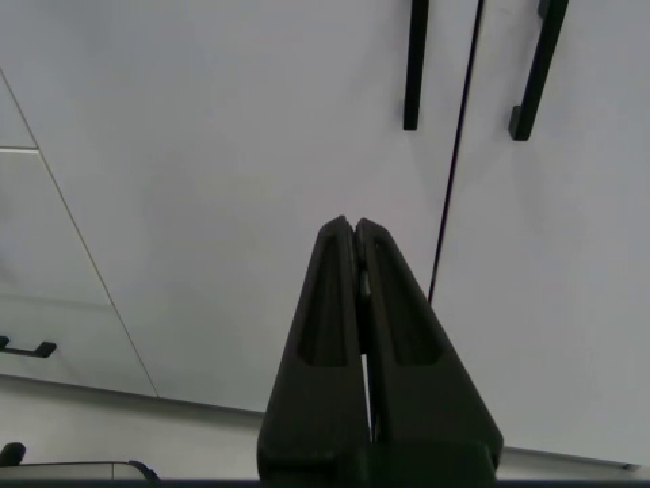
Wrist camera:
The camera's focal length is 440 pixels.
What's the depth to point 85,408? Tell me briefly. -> Point 85,408 has a depth from the camera of 778 mm.
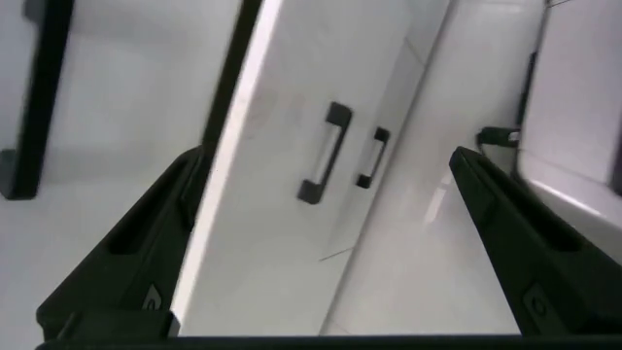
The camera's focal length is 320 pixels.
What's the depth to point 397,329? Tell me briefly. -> Point 397,329 has a depth from the camera of 699 mm.
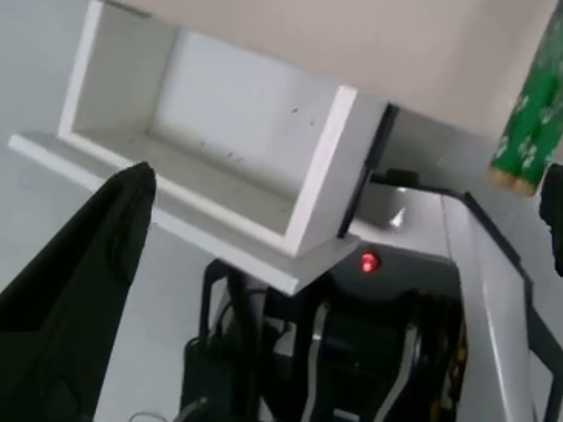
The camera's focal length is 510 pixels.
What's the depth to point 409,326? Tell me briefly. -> Point 409,326 has a depth from the camera of 791 mm.
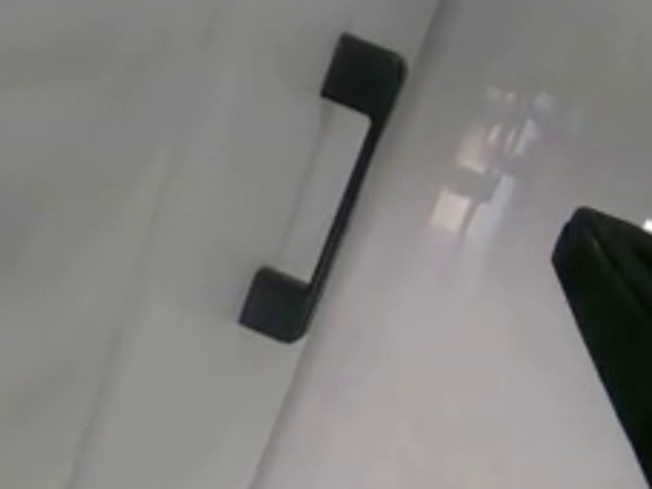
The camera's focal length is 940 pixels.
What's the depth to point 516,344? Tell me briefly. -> Point 516,344 has a depth from the camera of 496 mm.
